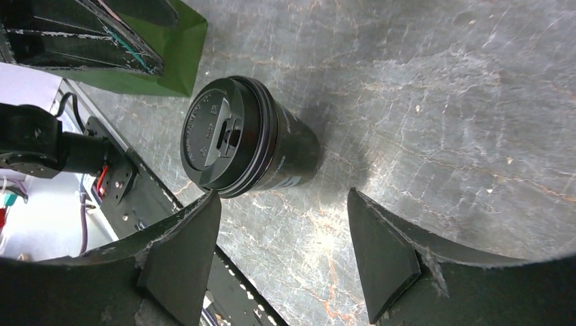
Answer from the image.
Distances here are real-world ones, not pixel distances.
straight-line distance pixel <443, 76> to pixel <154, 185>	0.375 metres
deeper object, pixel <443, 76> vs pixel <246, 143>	pixel <443, 76>
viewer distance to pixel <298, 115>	0.298 metres
